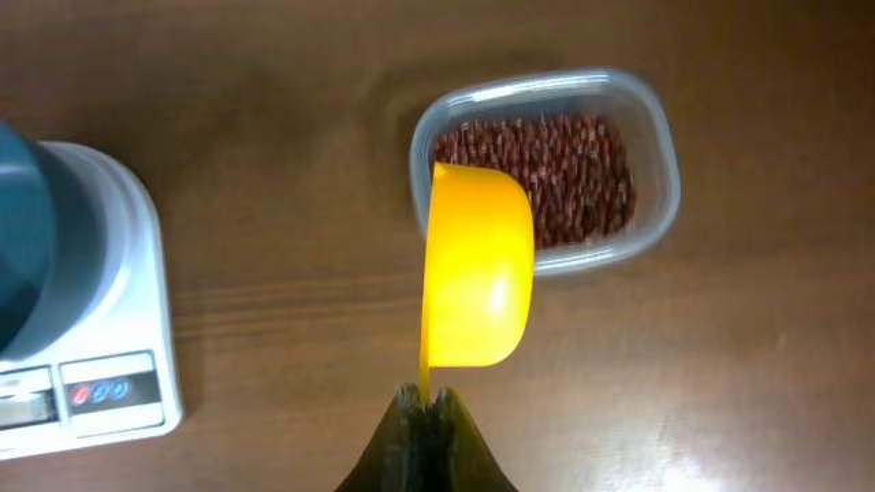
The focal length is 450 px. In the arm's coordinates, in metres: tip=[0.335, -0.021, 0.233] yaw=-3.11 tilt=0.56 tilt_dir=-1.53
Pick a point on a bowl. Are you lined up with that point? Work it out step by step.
Bowl: at (603, 90)
Where the gripper would land: (436, 333)
Offset right in the picture ≈ 0.106 m
Offset up in the picture ≈ 0.157 m
Picture right, in the arm's axes = (cos(yaw), sin(yaw)) = (cos(-3.11), sin(-3.11)) = (-1.000, -0.032)
Picture up, in the arm's axes = (-sin(yaw), cos(yaw)) = (0.032, -1.000)
Move = offset right · picture right + offset up · picture up = 0.106 · (-1.000, -0.032) + 0.157 · (0.032, -1.000) = (-0.101, -0.160) m
Goal = tip + move = (0.335, -0.021) + (-0.101, -0.160) = (0.234, -0.181) m
Length of the move = √((-0.101)² + (-0.160)²) = 0.189 m
Lined up (within 0.02 m)? 0.189 ≥ 0.02, so no
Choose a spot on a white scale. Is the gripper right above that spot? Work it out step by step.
White scale: at (89, 394)
Where the gripper would land: (436, 333)
Offset right in the picture ≈ -0.248 m
Offset up in the picture ≈ -0.045 m
Picture right, in the arm's axes = (cos(yaw), sin(yaw)) = (cos(-3.11), sin(-3.11)) = (-1.000, -0.032)
Picture up, in the arm's axes = (-sin(yaw), cos(yaw)) = (0.032, -1.000)
Move = offset right · picture right + offset up · picture up = -0.248 · (-1.000, -0.032) + (-0.045) · (0.032, -1.000) = (0.247, 0.053) m
Goal = tip + move = (0.335, -0.021) + (0.247, 0.053) = (0.582, 0.032) m
Length of the move = √(0.247² + 0.053²) = 0.253 m
Lined up (within 0.02 m)? 0.253 ≥ 0.02, so no
